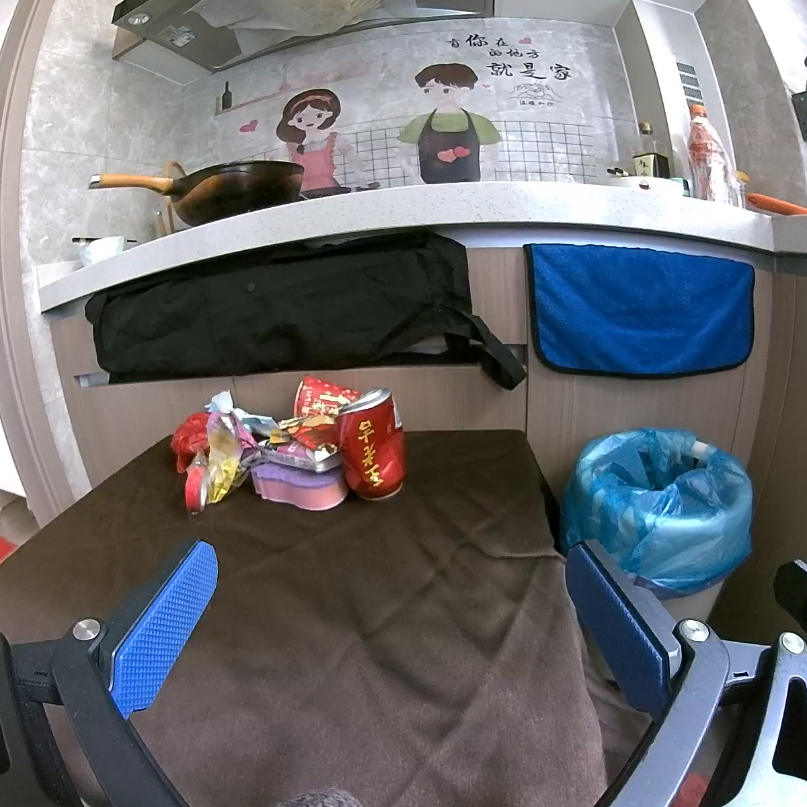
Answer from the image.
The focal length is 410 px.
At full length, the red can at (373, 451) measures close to 11 centimeters.
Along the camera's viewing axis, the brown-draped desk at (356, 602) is 29 centimeters out.
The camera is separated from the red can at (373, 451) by 40 centimeters.
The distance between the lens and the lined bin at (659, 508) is 34 centimeters.
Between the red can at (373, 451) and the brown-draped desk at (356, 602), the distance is 16 centimeters.
